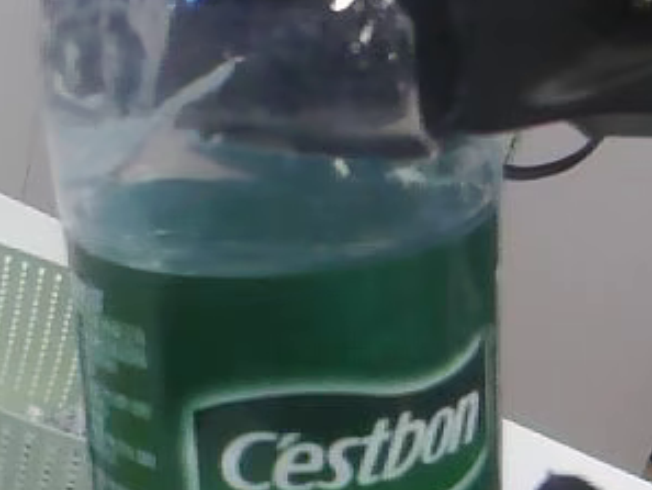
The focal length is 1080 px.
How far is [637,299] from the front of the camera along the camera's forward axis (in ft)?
5.82

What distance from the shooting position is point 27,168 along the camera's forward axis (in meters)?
1.69

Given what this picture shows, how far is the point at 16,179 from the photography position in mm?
1665

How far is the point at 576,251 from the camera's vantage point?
176.0 centimetres

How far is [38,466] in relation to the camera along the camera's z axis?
47.0 centimetres

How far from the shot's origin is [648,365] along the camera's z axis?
71.41 inches

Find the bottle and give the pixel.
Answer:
[288,396]

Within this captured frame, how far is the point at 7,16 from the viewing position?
1482 millimetres

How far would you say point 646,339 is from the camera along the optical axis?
1798mm
